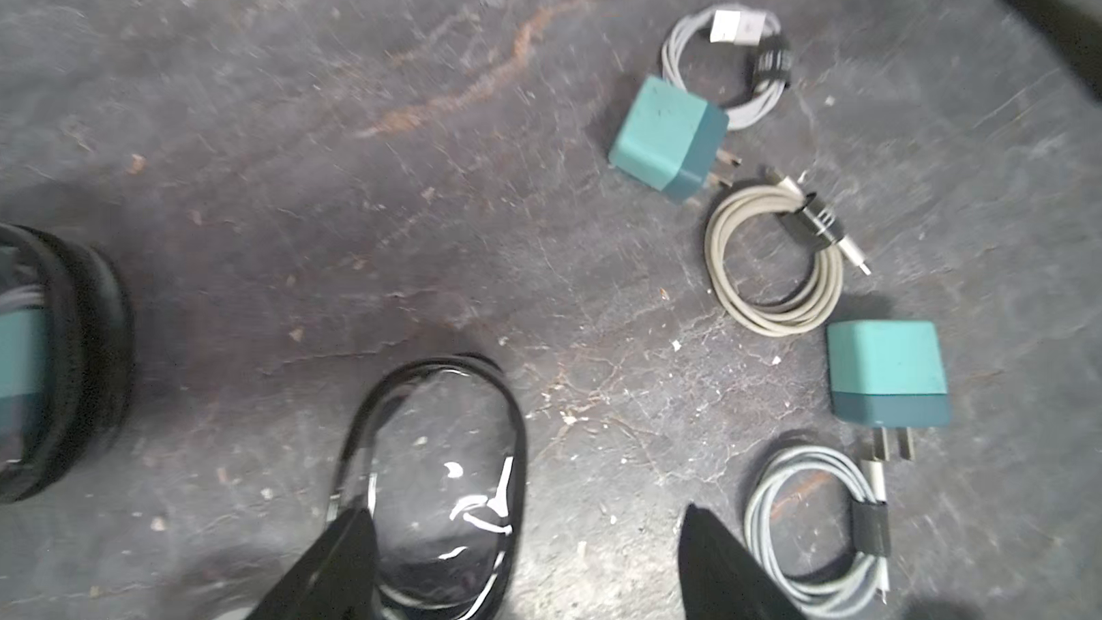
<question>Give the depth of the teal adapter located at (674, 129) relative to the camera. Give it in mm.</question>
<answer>220</answer>
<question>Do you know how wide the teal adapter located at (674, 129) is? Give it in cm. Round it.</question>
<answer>5</answer>
